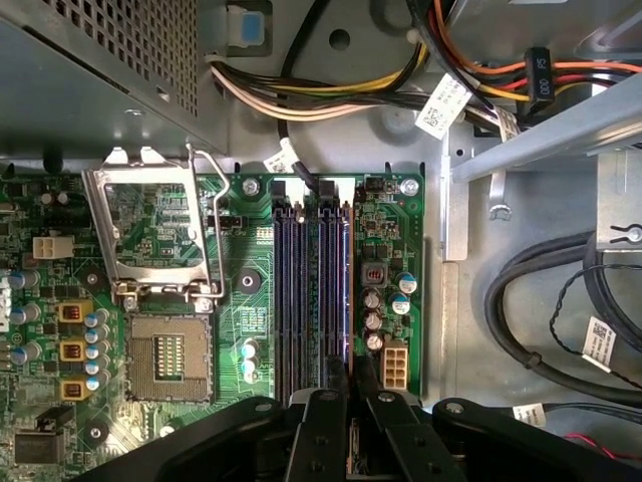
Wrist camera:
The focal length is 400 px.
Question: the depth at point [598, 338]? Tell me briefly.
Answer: Point [598, 338] lies at roughly 7.3 in from the camera.

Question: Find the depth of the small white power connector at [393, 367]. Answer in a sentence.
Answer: The depth of the small white power connector at [393, 367] is 6.8 in.

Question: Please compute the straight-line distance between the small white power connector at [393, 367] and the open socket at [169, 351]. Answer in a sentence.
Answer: The small white power connector at [393, 367] and the open socket at [169, 351] sit about 4.1 in from each other.

